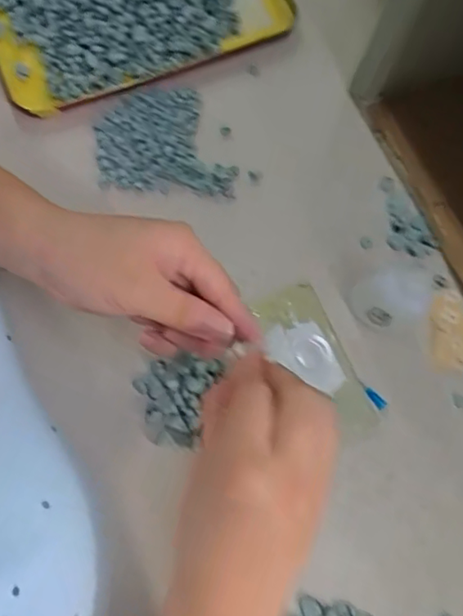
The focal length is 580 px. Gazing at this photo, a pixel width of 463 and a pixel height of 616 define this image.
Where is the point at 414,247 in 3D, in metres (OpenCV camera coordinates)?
(0.133, -0.045, 0.432)

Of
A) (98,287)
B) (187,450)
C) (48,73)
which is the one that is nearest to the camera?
(98,287)

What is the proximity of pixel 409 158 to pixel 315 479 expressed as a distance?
0.905 ft

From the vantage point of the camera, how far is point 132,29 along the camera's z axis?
44.0cm

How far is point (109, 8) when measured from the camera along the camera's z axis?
0.437m

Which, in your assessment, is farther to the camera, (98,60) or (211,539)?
(98,60)

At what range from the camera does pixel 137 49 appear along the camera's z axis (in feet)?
1.452

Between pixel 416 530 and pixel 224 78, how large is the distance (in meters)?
0.354

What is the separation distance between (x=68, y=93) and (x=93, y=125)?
0.032 meters

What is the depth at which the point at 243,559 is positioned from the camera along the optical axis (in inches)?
10.16

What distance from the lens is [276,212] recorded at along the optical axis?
16.99 inches

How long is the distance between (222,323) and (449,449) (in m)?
0.191

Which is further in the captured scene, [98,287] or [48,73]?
[48,73]

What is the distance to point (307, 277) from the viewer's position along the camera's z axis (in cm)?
42.0

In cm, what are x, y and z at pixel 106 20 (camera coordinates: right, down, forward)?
(-9.8, -22.6, 43.7)

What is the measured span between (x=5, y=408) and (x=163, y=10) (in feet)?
1.085

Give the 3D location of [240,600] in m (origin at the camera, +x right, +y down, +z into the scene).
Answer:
(0.004, 0.127, 0.263)

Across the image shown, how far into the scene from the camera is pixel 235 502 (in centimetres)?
25.4

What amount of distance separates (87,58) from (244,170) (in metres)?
0.152

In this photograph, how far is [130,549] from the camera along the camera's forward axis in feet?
1.204

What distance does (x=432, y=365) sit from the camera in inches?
16.11

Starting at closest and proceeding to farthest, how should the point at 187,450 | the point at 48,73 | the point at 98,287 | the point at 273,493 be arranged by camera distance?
1. the point at 273,493
2. the point at 98,287
3. the point at 187,450
4. the point at 48,73

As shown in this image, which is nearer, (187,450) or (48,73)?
(187,450)
